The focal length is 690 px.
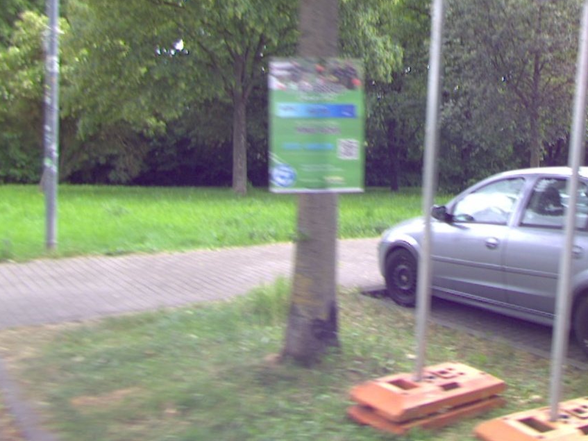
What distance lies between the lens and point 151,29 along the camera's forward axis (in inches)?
935

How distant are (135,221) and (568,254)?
24.6 ft

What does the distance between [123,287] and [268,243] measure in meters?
3.19

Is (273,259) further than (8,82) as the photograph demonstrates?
No

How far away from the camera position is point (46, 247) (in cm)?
934

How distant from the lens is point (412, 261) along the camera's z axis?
6.89 metres

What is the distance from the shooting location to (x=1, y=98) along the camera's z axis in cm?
2977

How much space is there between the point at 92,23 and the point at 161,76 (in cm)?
261

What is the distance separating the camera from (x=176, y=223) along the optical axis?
451 inches

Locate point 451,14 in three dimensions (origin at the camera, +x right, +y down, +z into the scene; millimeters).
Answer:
(866, -1089, 3661)

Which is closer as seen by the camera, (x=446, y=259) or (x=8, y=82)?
(x=446, y=259)

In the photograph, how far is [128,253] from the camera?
31.0ft

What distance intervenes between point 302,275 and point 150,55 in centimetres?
2165

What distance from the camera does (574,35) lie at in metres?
16.8

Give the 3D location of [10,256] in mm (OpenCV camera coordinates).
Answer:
(-3301, 393, 8968)

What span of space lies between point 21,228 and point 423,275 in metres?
6.00

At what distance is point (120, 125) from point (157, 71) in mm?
7314

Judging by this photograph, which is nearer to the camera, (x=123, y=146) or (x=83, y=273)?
(x=83, y=273)

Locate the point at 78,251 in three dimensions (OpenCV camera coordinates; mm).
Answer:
(-2672, 353, 9410)

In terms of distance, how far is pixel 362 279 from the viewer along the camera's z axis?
25.0 feet

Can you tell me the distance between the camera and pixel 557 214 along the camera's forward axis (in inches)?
221

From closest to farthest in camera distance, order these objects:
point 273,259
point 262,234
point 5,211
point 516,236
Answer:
point 516,236 → point 273,259 → point 262,234 → point 5,211

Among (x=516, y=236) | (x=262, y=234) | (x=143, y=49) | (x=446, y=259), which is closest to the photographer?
(x=516, y=236)
